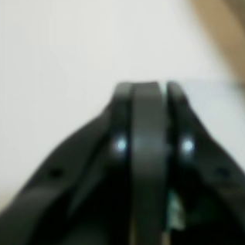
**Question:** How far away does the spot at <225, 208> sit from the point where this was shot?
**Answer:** 0.077 metres.

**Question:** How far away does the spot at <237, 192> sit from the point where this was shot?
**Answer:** 0.080 metres.

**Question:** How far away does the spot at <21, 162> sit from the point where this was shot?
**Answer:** 0.157 metres.

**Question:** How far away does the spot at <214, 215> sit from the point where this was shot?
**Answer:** 0.082 metres.

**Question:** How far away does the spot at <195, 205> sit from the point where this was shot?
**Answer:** 0.090 metres.

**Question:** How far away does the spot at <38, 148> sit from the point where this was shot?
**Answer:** 0.153 metres.

